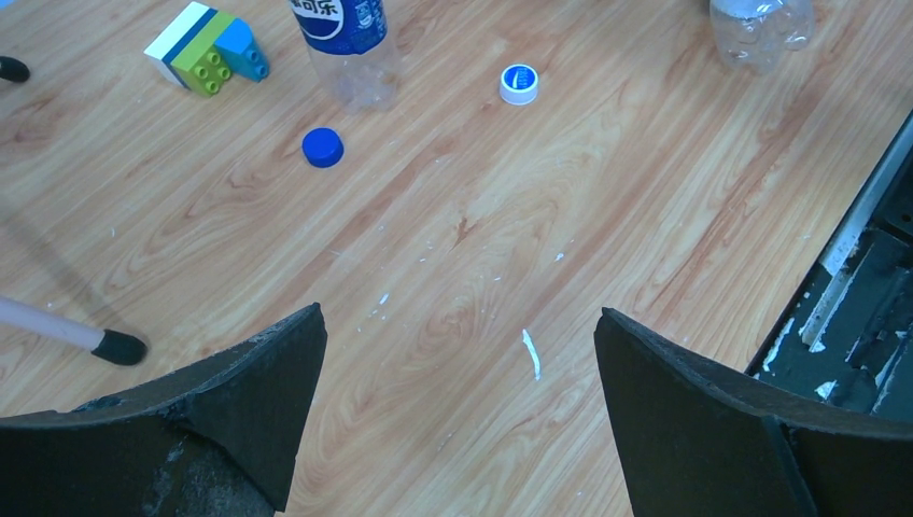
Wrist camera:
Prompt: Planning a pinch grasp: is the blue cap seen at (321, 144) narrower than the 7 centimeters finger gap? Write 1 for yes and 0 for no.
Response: 1

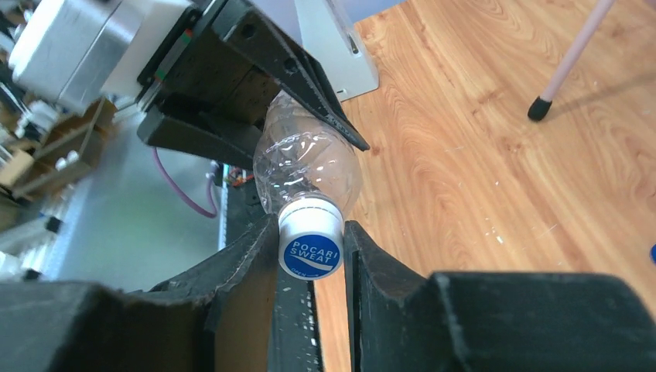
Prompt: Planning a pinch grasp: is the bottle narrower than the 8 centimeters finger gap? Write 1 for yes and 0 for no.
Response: 1

